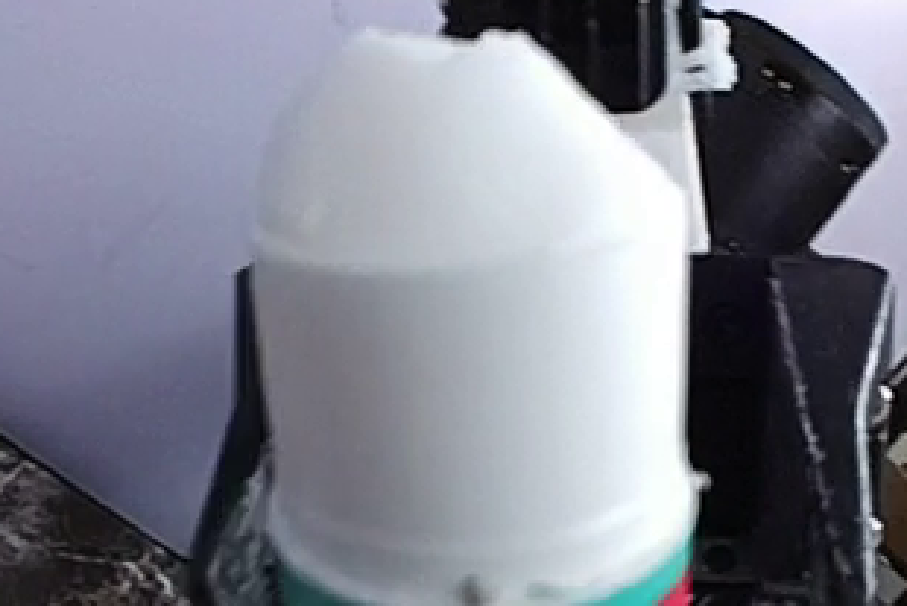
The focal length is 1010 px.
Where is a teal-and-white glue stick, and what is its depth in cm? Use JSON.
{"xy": [469, 253], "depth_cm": 4.5}
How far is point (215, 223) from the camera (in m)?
0.716
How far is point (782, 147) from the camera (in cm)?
23.0
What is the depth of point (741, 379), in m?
0.163
